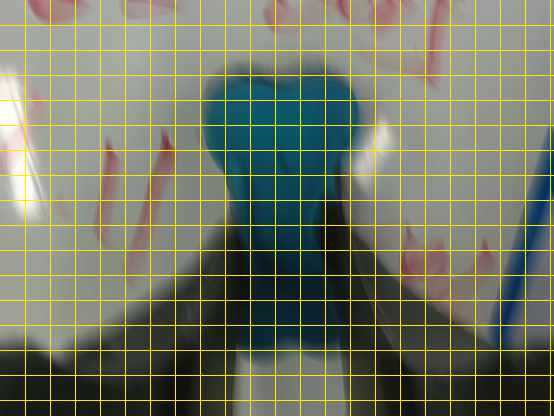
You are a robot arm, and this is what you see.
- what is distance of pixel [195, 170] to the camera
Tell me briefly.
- 15.4cm.
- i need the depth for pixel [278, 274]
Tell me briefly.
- Depth: 13.6cm.
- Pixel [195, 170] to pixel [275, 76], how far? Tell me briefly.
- 3.4cm
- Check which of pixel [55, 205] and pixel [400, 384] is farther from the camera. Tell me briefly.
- Pixel [55, 205], I'd say.
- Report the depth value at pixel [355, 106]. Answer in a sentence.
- The camera is 13.0cm from pixel [355, 106].
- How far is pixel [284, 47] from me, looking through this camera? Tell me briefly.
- Depth: 14.2cm.
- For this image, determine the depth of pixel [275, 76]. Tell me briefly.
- Estimated at 14.0cm.
